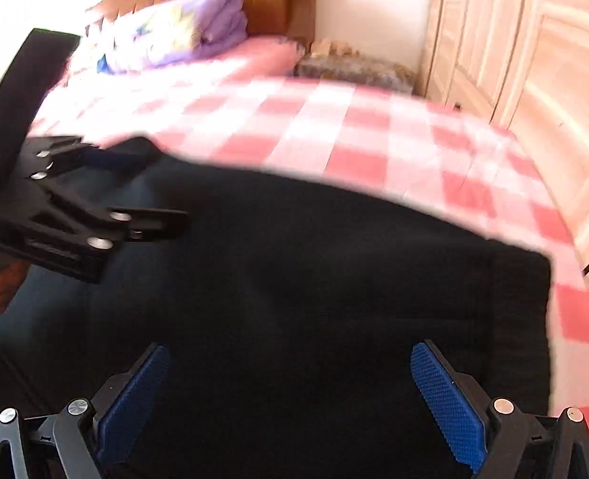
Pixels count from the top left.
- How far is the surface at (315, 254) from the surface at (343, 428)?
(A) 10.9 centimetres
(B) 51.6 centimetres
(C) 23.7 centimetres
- A
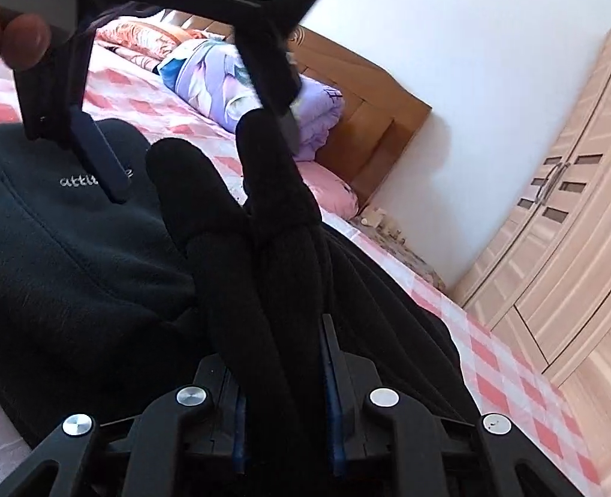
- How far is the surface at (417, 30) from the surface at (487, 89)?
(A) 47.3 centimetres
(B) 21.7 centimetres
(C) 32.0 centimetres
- A
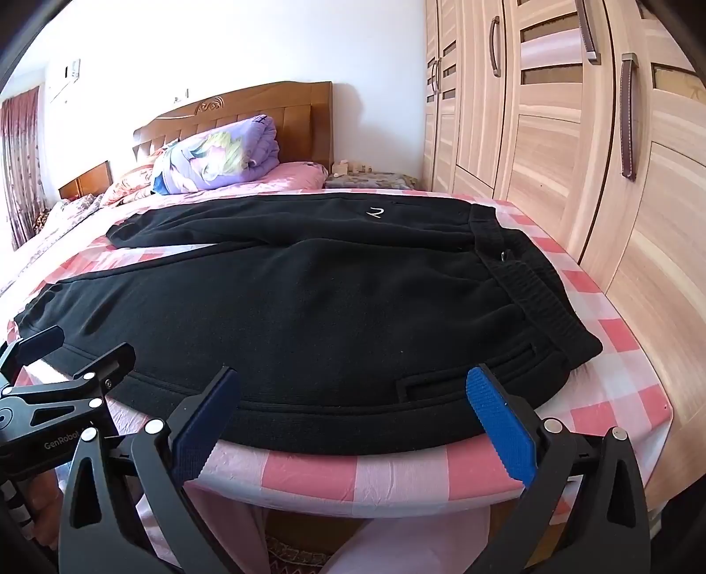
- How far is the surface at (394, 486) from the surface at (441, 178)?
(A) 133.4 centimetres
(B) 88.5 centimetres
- A
